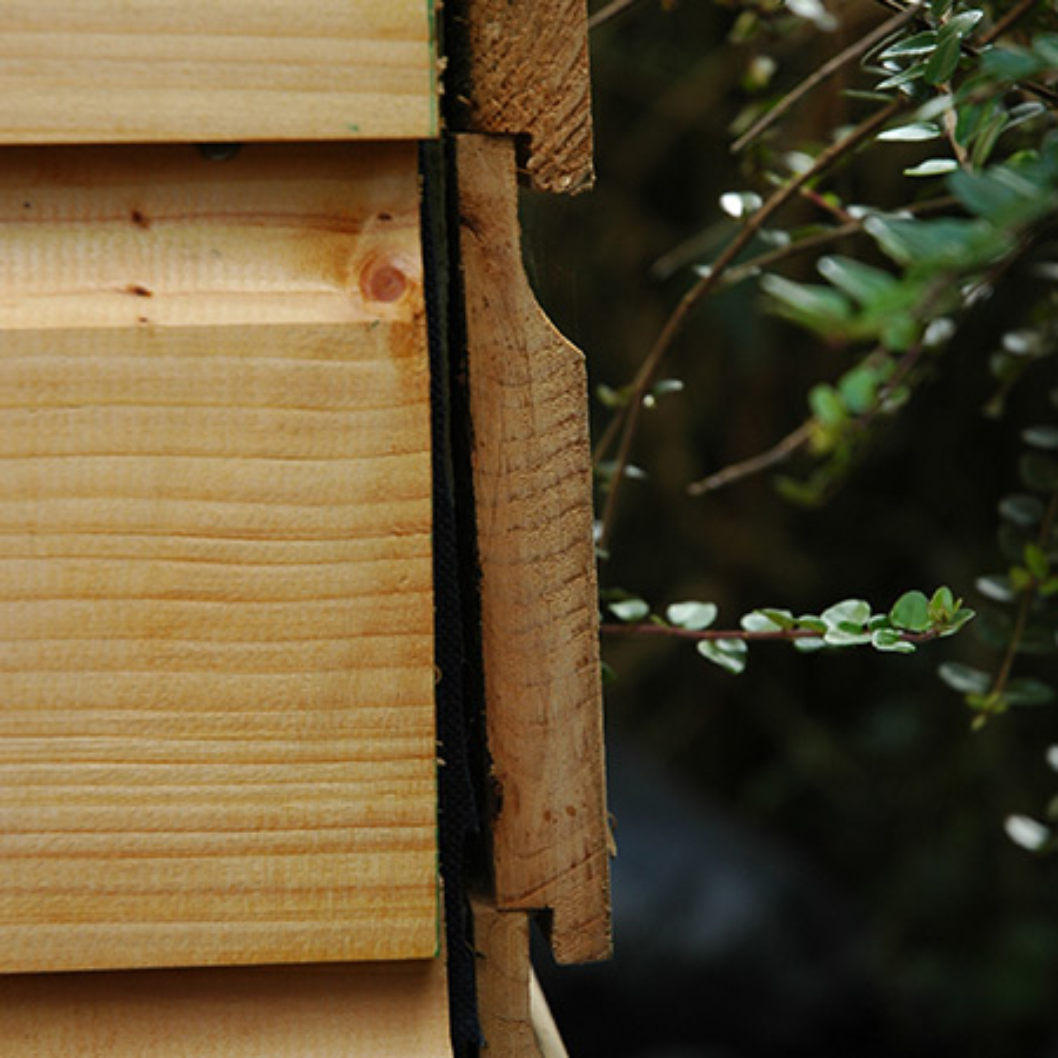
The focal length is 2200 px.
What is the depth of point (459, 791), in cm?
29.9
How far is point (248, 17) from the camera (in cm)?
27.8
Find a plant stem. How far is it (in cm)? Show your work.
Position in the image: (704, 292)
Edge pixels: (600, 546), (896, 99)
Size in pixels = √((896 - 600)² + (546 - 99)²) = 536 px
True size ≈ 9.6 cm
Depth = focal length · true size / size in pixels = 2200 · 9.6 / 536 = 39.4 cm
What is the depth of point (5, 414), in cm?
28.3
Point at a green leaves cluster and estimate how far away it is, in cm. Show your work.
Position in the image: (807, 626)
Edge pixels: (624, 621), (972, 617)
Size in pixels = √((972 - 624)² + (621 - 617)²) = 348 px
True size ≈ 5.1 cm
Depth = focal length · true size / size in pixels = 2200 · 5.1 / 348 = 32.2 cm
